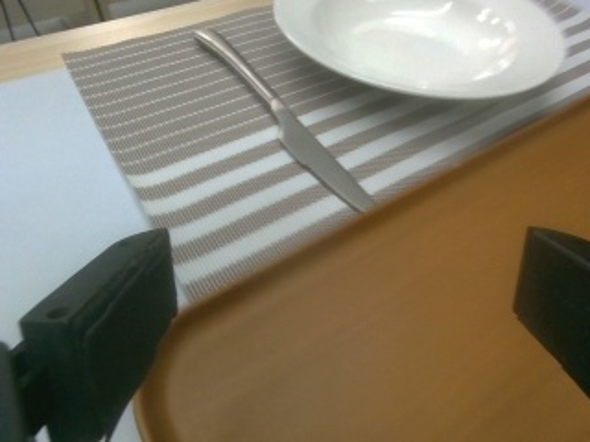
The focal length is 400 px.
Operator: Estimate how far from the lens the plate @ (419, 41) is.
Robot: About 32.6 cm.
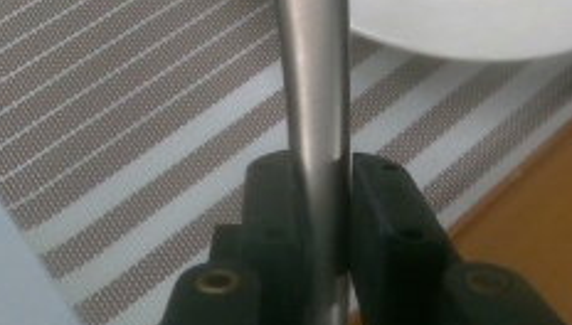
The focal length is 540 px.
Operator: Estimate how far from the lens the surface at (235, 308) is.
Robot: About 6.4 cm.
